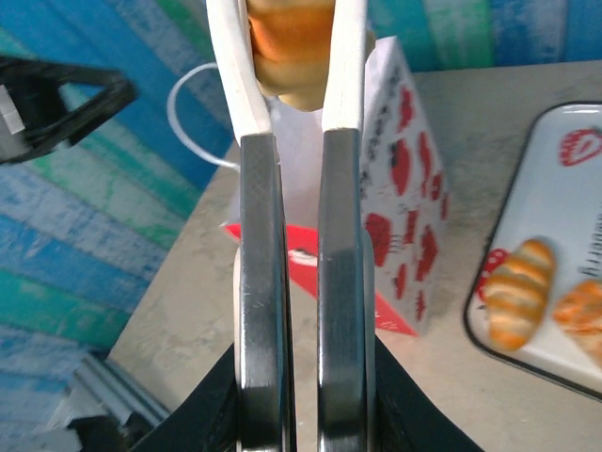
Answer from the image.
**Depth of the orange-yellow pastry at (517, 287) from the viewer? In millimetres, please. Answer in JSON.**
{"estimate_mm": 390}

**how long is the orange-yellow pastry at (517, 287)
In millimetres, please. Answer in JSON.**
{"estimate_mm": 128}

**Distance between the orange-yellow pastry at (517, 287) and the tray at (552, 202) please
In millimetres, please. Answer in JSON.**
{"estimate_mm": 136}

